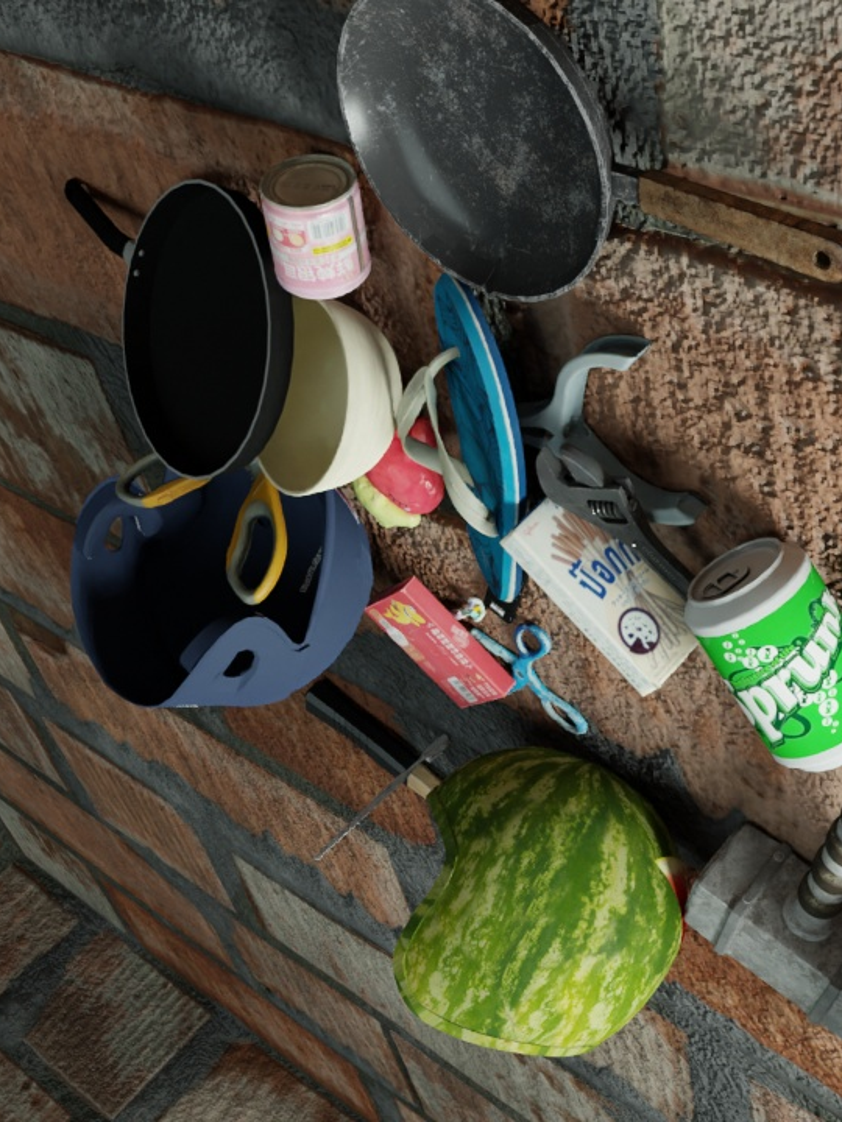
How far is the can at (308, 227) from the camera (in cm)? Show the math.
Opposite edges: (316, 153), (317, 300)
Physical size across the view ≈ 10.1 cm
Size in pixels = √((317 - 316)² + (300 - 153)²) = 147 px
Focal length ≈ 1430 px
Depth = focal length × physical size / size in pixels = 1430 × 10.1 / 147 = 98.3 cm
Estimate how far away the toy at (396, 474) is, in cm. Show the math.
Opposite edges: (355, 498), (431, 422)
Physical size across the view ≈ 8.5 cm
Size in pixels = √((431 - 355)² + (498 - 422)²) = 107 px
Depth = focal length × physical size / size in pixels = 1430 × 8.5 / 107 = 113.6 cm
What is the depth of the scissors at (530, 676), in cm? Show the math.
Opposite edges: (471, 630), (587, 733)
Physical size across the view ≈ 13.5 cm
Size in pixels = √((587 - 471)² + (733 - 630)²) = 155 px
Depth = focal length × physical size / size in pixels = 1430 × 13.5 / 155 = 124.5 cm
